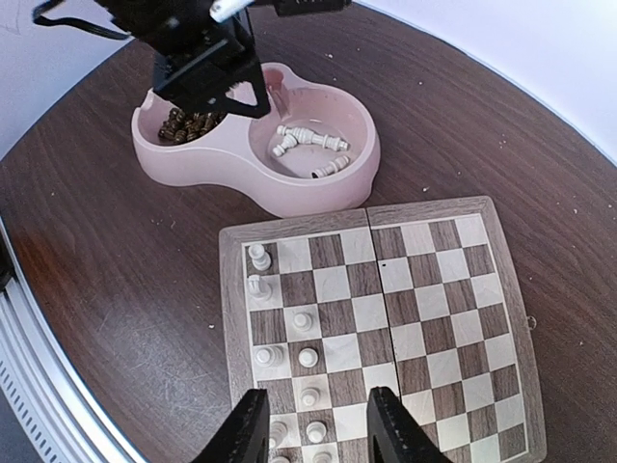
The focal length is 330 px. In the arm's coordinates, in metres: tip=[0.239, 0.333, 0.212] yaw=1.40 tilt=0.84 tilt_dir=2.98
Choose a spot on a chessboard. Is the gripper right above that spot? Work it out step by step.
Chessboard: pixel (348, 303)
Spot straight below the gripper: (321, 383)
Gap right in the picture: about 0.025 m
Gap up in the picture: about 0.068 m
Picture right, in the arm's axes = (cos(yaw), sin(yaw)) = (cos(1.40), sin(1.40)) = (0.170, 0.985)
Picture up, in the arm's axes = (-sin(yaw), cos(yaw)) = (-0.985, 0.170)
Move = gap right * picture right + gap up * picture up = 0.025 * (0.170, 0.985) + 0.068 * (-0.985, 0.170) = (-0.063, 0.036) m
Target = tip + move = (0.239, 0.333) + (-0.063, 0.036) = (0.176, 0.369) m
Length of the move = sqrt((-0.063)^2 + 0.036^2) = 0.073 m
Lined up (within 0.02 m)? 0.073 >= 0.02, so no
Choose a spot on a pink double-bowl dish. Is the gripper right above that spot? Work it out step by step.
Pink double-bowl dish: pixel (234, 158)
Spot straight below the gripper: (321, 383)
Gap right in the picture: about -0.080 m
Gap up in the picture: about 0.206 m
Picture right, in the arm's axes = (cos(yaw), sin(yaw)) = (cos(1.40), sin(1.40)) = (0.170, 0.985)
Picture up, in the arm's axes = (-sin(yaw), cos(yaw)) = (-0.985, 0.170)
Move = gap right * picture right + gap up * picture up = -0.080 * (0.170, 0.985) + 0.206 * (-0.985, 0.170) = (-0.217, -0.044) m
Target = tip + move = (0.239, 0.333) + (-0.217, -0.044) = (0.022, 0.289) m
Length of the move = sqrt((-0.217)^2 + (-0.044)^2) = 0.221 m
Lined up (within 0.02 m)? 0.221 >= 0.02, so no
